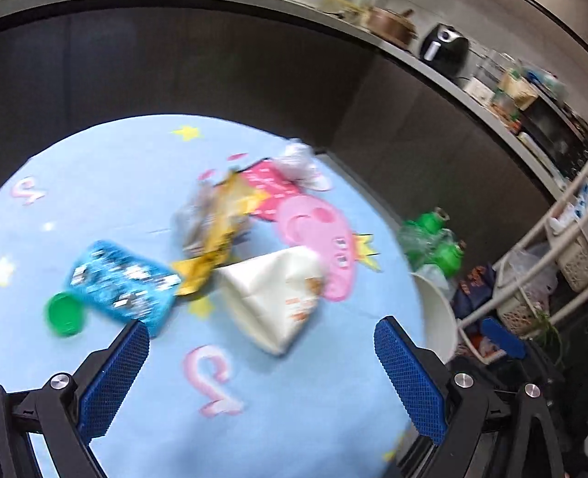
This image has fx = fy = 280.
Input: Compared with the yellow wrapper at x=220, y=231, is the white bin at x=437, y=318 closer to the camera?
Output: no
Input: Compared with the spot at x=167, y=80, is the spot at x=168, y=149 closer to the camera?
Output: yes
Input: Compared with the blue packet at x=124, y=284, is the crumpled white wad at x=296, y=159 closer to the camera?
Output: no
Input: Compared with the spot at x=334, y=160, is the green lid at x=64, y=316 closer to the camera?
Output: yes
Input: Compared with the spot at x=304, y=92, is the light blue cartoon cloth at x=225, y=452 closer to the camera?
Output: yes
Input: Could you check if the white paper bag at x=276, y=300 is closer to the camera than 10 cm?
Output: no
